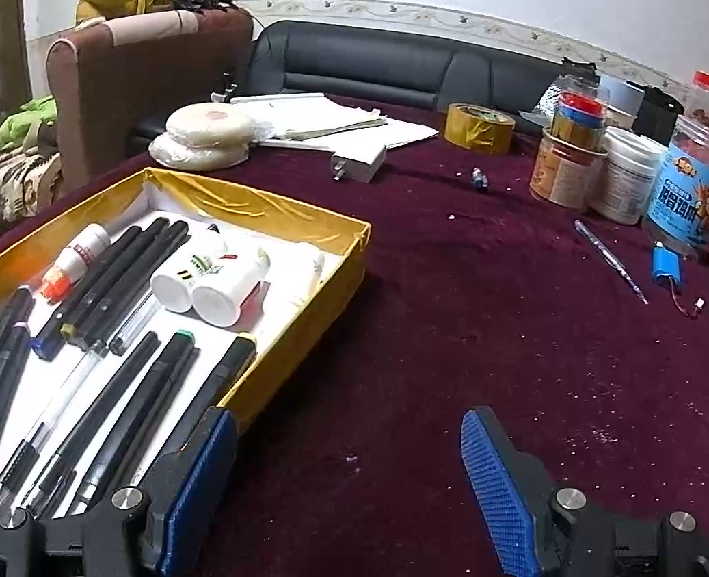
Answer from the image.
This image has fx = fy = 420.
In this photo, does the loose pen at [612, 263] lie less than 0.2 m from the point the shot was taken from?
No.

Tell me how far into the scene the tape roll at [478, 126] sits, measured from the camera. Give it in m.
Approximately 0.552 m.

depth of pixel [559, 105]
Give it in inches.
Approximately 16.1 in.

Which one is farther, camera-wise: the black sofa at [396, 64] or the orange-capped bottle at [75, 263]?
The black sofa.

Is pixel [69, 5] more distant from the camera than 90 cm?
Yes.

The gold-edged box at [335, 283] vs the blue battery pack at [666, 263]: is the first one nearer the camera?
Yes.

